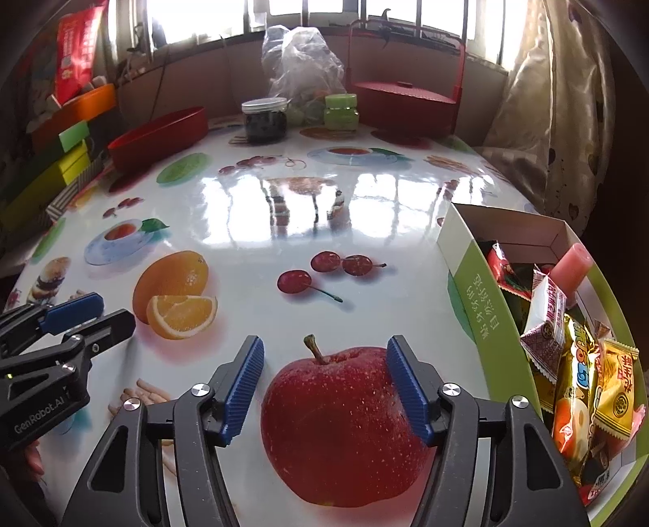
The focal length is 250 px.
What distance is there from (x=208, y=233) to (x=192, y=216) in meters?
0.04

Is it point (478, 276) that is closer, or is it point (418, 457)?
point (418, 457)

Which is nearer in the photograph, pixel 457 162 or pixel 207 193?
pixel 207 193

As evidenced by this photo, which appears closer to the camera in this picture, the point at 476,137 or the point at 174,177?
the point at 174,177

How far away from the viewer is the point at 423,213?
7.89 inches

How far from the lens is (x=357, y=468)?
8.5cm

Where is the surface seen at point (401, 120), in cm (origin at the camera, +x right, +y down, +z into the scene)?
(13.2, -26.2, 34.8)

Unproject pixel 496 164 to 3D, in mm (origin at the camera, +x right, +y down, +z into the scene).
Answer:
(430, -276, 465)

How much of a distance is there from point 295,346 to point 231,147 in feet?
1.06

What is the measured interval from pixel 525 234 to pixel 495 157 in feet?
1.56

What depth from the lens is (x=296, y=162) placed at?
267mm

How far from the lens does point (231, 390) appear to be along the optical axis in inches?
2.98

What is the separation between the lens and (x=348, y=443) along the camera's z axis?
9.3cm

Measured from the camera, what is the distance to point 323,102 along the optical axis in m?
0.36

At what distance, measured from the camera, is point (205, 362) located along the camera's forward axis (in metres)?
0.12

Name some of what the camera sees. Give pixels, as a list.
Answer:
- pink roll (572, 264)

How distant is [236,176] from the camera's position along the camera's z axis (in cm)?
25.0

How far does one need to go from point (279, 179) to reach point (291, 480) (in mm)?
247
